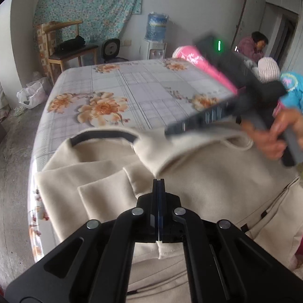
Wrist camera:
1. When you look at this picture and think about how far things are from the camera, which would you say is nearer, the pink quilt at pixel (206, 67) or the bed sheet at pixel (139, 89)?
The bed sheet
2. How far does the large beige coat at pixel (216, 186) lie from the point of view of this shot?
19.5cm
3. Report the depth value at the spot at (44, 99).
104.7cm
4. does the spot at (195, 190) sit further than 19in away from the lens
No
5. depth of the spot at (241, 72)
11.3cm
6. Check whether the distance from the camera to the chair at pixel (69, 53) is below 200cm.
Yes
